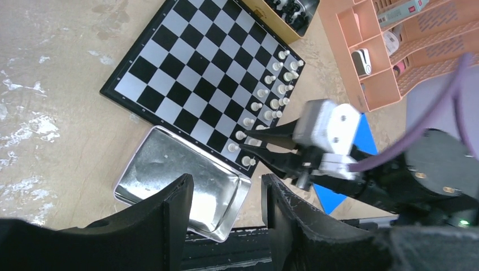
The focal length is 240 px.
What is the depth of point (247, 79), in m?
0.451
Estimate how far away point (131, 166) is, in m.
0.364
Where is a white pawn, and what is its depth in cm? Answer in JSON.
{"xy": [256, 105], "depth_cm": 44.5}
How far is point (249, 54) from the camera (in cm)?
45.3
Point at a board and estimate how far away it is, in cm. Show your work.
Location: (187, 79)
Edge pixels: (142, 32), (269, 103)
Span in the image = √((269 - 142)² + (103 - 32)²) = 145 px
Real span ≈ 24.8 cm
Distance = focal length × real span / span in the image = 240 × 24.8 / 145 = 41.0 cm
